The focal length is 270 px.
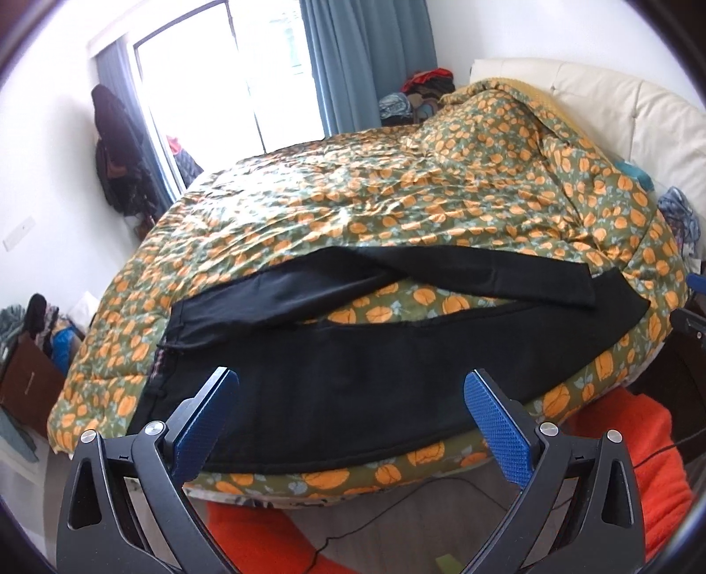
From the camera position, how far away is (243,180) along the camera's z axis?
120.0cm

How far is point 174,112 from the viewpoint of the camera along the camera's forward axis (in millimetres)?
2064

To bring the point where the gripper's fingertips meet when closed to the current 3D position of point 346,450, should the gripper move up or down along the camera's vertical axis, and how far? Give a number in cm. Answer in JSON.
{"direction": "down", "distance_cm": 14.5}

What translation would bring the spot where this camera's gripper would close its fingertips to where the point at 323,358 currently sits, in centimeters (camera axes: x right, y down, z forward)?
(-3.5, 5.5, 23.6)

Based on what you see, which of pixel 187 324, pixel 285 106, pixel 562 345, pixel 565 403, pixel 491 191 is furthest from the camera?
pixel 285 106

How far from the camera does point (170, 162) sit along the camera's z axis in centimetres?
224.4

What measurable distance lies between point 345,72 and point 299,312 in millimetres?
2252

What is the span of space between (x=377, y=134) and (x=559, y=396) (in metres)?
1.632

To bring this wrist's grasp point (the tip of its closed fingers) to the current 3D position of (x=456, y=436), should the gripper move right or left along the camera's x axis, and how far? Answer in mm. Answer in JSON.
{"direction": "right", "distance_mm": 126}

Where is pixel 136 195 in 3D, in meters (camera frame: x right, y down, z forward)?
(-1.889, -0.864, 1.746)

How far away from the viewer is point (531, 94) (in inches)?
27.13

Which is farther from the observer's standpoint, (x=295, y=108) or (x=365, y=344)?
(x=295, y=108)

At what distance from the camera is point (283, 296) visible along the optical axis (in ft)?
1.544

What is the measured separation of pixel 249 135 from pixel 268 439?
2915mm

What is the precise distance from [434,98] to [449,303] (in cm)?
227.6

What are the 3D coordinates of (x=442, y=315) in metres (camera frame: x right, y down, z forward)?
(0.139, 0.033, 0.388)

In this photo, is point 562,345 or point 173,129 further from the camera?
point 173,129

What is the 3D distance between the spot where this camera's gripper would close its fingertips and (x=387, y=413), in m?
0.206

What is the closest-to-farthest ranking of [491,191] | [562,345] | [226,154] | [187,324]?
[562,345], [187,324], [491,191], [226,154]

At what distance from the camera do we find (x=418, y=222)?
61.8cm

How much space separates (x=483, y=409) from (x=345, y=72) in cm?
247.2

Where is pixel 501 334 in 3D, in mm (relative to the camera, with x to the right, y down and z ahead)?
(220, 60, 346)

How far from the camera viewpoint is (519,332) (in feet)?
1.121

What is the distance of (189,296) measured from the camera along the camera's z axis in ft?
1.818

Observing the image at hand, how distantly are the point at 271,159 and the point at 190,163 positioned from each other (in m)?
2.105

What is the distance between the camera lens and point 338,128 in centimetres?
203.7

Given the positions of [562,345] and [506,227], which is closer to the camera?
[562,345]
